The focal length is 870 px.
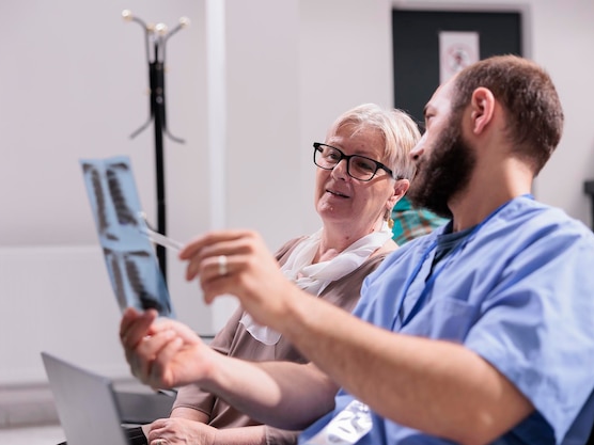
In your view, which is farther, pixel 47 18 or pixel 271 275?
pixel 47 18

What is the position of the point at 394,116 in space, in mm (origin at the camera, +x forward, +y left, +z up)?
(1904, -215, 233)

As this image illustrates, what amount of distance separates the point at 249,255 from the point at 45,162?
12.8 ft

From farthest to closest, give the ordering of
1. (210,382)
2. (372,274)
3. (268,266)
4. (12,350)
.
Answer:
1. (12,350)
2. (372,274)
3. (210,382)
4. (268,266)

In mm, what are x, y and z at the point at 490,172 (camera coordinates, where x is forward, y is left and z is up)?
(1260, -282, 73)

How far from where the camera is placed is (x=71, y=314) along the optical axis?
450cm

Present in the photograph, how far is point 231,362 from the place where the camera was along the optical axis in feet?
4.23

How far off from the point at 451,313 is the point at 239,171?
8.90 ft

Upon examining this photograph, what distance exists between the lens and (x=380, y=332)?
1.01 meters

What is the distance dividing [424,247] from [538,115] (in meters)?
0.29

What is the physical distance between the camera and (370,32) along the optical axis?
4928mm

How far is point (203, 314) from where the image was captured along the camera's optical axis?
481cm

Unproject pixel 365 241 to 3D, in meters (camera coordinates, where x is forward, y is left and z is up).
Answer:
(1.80, -0.14, -0.04)

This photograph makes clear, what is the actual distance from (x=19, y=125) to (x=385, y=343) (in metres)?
3.98

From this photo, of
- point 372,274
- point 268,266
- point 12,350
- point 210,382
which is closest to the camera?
point 268,266

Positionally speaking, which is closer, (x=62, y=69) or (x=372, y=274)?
(x=372, y=274)

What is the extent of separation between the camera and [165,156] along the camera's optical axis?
4.75 m

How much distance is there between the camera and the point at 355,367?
101 centimetres

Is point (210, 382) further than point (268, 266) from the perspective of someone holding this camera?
Yes

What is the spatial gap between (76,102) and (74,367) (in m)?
3.76

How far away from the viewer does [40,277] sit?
14.5ft

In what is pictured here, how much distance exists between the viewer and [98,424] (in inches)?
42.8

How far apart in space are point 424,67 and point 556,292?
4.24m
